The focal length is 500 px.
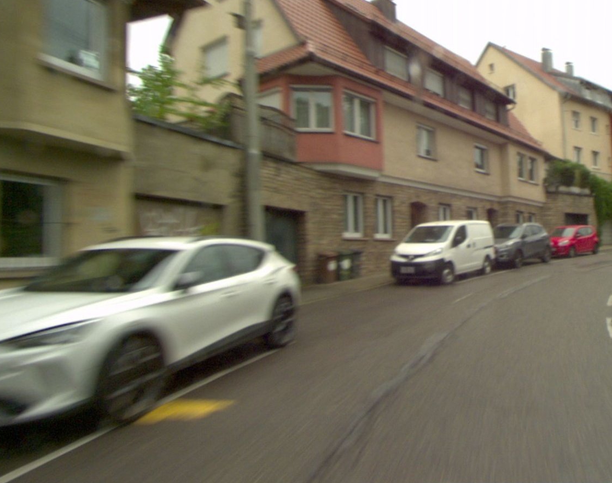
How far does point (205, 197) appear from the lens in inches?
465

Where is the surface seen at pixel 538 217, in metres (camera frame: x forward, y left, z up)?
(24.97, -12.68, 1.30)

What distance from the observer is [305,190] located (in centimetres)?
1493

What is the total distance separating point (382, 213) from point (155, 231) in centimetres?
869

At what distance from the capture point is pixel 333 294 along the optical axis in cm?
1344

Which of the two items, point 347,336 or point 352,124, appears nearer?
point 347,336

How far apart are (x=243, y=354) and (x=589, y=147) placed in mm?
37284

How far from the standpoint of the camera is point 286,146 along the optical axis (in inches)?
580

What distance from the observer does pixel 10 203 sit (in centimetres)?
1003

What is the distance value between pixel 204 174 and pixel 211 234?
134 cm

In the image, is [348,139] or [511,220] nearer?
[348,139]

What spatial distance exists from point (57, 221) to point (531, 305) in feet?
28.2

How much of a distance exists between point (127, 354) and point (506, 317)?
6.65m

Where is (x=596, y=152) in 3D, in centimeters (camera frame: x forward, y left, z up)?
(3530, -2307, 719)

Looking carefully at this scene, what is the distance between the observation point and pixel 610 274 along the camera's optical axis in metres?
14.2

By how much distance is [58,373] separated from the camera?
163 inches

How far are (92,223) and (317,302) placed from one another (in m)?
4.87

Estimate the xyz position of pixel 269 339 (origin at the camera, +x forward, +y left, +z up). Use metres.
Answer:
(6.70, 0.36, -1.23)

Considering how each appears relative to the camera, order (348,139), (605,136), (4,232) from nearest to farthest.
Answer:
(4,232), (348,139), (605,136)

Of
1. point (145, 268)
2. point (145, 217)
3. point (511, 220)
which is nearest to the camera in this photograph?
point (145, 268)

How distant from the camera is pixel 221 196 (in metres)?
12.2

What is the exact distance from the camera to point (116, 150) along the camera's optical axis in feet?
29.1

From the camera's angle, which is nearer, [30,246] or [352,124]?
[30,246]
